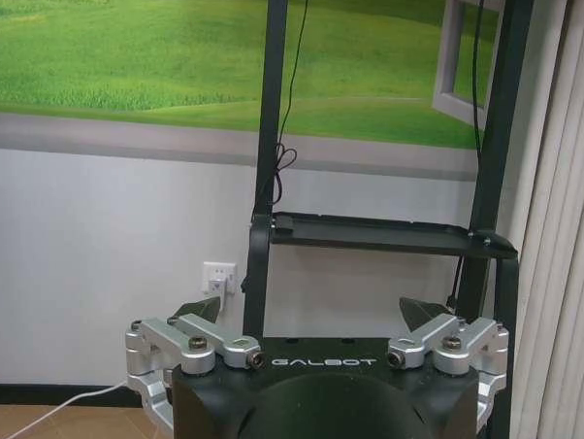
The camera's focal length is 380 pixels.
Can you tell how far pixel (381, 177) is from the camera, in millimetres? 992 mm.
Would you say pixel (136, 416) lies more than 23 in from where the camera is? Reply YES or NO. YES.
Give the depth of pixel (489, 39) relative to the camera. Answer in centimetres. 93.6 cm.
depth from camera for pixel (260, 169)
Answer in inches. 32.8 in.
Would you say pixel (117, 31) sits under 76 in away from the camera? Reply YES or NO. YES.
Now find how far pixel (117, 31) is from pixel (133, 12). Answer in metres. 0.057 m.
